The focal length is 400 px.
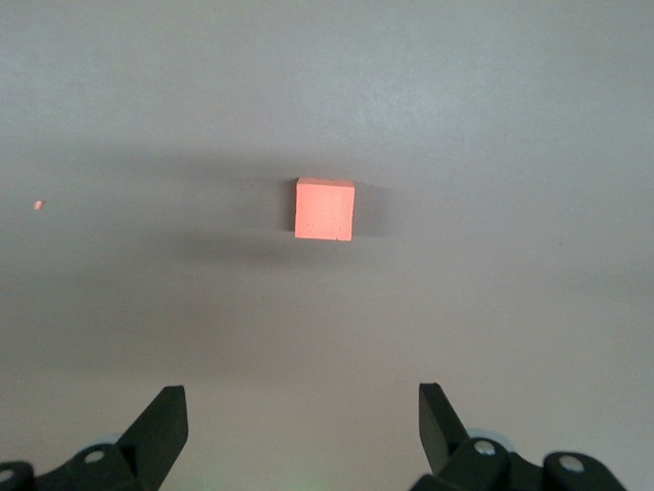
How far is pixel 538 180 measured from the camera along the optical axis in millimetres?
471

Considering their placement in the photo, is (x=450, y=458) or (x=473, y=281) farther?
(x=473, y=281)

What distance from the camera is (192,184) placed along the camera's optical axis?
47.7 cm

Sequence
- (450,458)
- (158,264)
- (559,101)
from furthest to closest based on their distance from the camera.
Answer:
(158,264), (559,101), (450,458)

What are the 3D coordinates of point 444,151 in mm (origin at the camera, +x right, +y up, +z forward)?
(134, 112, 463)

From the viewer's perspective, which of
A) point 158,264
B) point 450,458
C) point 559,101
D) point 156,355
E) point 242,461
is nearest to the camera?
point 450,458

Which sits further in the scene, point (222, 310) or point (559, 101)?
point (222, 310)

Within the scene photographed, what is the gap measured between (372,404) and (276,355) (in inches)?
6.07

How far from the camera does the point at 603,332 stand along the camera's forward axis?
526 millimetres

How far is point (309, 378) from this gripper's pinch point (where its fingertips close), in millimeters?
404

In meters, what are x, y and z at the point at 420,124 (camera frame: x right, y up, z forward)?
(0.105, 0.142, 0.455)

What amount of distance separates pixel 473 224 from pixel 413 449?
1.127 feet

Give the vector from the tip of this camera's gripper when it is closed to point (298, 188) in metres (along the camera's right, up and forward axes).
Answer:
(-0.022, 0.122, 0.258)

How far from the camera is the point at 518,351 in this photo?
53.5cm

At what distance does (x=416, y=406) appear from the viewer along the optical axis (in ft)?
1.836

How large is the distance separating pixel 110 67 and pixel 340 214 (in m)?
0.308

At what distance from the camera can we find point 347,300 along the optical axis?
0.516 m

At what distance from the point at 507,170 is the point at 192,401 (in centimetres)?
51.9

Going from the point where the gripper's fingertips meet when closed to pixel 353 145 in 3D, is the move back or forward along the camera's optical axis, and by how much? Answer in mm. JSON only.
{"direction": "forward", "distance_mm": 299}

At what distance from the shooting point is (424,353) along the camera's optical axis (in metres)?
0.536

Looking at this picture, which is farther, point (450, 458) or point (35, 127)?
point (35, 127)

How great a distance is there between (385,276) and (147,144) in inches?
12.99

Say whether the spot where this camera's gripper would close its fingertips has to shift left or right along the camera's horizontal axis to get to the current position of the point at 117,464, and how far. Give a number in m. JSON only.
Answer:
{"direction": "left", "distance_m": 0.044}

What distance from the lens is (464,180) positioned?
47.2cm

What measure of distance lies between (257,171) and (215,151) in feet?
0.176

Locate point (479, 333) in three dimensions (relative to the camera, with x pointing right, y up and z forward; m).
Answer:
(0.201, -0.116, 0.528)

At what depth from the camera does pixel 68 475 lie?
98 mm
